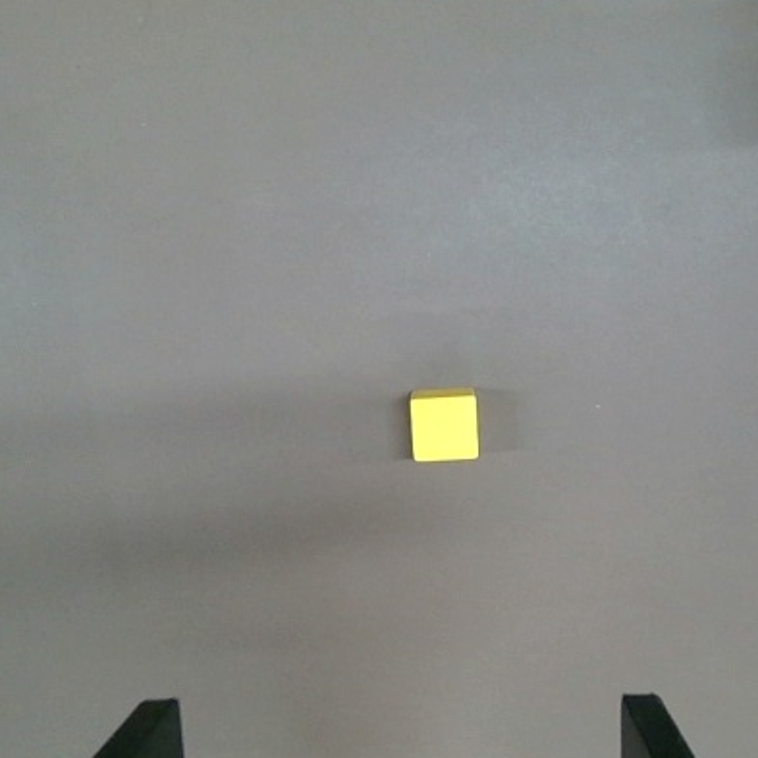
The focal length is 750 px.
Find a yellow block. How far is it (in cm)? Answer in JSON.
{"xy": [440, 415], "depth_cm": 56.3}
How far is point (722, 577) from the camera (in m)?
0.648
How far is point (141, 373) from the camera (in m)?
0.603
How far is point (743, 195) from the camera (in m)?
0.582
